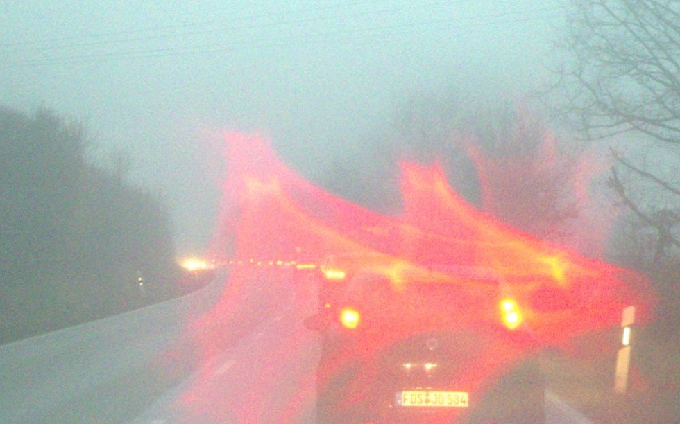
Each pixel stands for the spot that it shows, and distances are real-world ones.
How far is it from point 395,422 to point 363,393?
1.08 feet

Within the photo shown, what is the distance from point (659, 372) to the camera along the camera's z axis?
25.0 meters

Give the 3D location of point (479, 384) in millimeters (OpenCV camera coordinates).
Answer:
(948, 1167, 16057)

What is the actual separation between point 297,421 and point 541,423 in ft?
5.45

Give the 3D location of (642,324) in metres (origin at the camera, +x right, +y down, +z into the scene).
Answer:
(3.21, 1.19, 25.11)

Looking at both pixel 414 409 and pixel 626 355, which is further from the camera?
pixel 626 355

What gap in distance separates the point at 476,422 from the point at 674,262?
31.1 feet

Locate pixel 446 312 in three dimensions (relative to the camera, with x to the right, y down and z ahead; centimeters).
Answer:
(73, 68, 1618)

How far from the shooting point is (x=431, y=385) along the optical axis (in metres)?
16.1

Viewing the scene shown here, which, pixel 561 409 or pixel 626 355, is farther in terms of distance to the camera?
pixel 626 355

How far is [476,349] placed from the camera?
16136 millimetres

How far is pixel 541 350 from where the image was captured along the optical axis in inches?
635

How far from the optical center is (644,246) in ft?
82.5

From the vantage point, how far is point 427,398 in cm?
1609

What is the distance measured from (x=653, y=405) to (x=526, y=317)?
353 inches

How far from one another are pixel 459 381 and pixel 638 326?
9.25 metres

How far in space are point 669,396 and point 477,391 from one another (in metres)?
9.25

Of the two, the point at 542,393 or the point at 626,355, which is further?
the point at 626,355

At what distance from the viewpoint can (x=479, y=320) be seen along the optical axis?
16.2 meters

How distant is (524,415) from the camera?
16.2 meters

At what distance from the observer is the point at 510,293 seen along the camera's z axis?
16265mm
